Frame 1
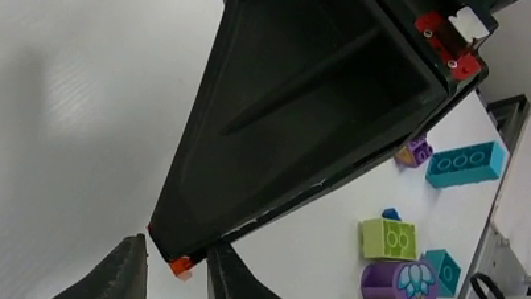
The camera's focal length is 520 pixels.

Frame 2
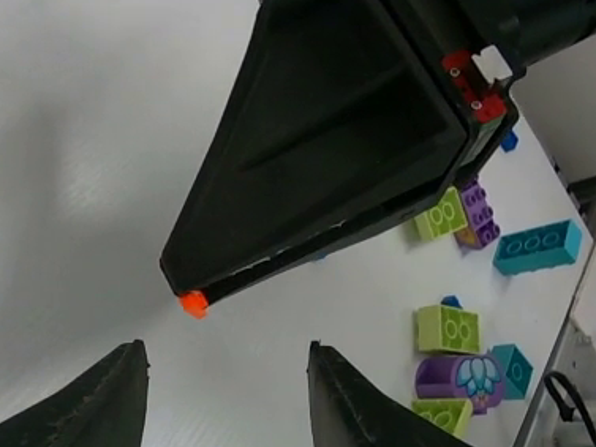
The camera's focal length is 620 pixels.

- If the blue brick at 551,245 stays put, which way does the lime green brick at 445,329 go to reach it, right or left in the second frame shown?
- right
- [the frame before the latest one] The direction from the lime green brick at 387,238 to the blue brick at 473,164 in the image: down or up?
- up
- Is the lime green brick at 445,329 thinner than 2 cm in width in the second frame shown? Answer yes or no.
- no
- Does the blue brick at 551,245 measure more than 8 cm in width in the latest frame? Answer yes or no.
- no
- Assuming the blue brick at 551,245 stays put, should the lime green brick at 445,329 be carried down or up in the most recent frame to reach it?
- up
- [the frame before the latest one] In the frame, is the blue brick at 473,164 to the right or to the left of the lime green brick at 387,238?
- right
